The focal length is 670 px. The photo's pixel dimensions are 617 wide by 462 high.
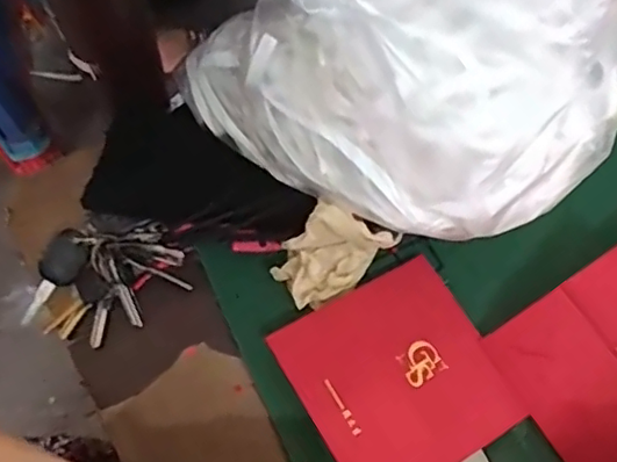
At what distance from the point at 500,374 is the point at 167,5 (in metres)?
0.389

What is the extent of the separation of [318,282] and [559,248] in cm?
19.7

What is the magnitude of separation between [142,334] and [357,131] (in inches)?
9.09

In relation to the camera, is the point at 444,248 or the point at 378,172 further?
the point at 444,248

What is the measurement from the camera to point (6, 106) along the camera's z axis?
37.06 inches

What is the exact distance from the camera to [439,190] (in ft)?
1.337

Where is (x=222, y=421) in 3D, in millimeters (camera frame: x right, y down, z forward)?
(-60, 135, 471)

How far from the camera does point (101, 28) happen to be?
52.9 centimetres

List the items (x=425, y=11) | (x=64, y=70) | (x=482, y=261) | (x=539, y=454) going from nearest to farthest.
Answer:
(x=425, y=11) < (x=539, y=454) < (x=482, y=261) < (x=64, y=70)

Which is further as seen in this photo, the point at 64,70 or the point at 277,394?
the point at 64,70

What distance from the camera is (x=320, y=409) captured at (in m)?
0.456

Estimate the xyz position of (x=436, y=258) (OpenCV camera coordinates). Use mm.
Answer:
(99, 21, 511)

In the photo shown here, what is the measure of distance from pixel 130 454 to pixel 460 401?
0.232 metres

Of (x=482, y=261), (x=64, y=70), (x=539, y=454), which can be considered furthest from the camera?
(x=64, y=70)

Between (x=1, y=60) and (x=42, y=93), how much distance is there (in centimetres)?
22.1

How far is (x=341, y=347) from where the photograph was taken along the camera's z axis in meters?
0.474

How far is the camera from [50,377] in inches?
37.40

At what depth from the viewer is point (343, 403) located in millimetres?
458

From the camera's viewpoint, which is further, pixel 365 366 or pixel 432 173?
pixel 365 366

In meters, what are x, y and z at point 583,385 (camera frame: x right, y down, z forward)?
(0.191, 0.107, 0.458)

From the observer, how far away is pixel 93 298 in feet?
1.619

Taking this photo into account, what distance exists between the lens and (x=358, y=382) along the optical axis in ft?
1.529

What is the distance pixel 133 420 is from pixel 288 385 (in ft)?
0.362
